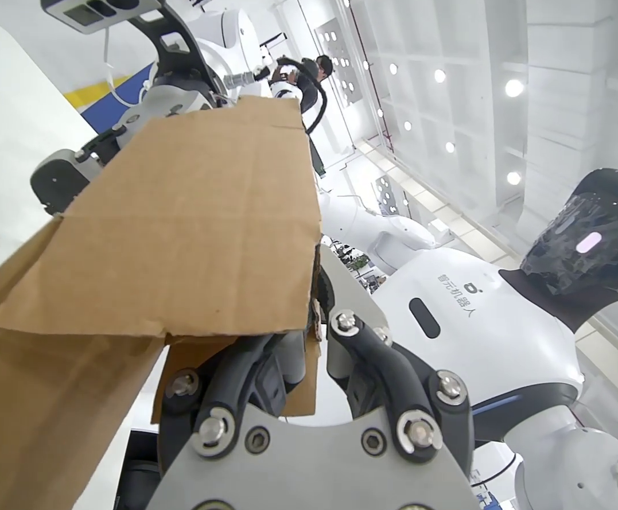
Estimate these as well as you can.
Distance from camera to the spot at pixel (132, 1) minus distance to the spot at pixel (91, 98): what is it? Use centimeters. -164.8
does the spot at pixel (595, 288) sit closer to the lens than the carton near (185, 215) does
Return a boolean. False
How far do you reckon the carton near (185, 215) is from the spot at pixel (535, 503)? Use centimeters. 48.3
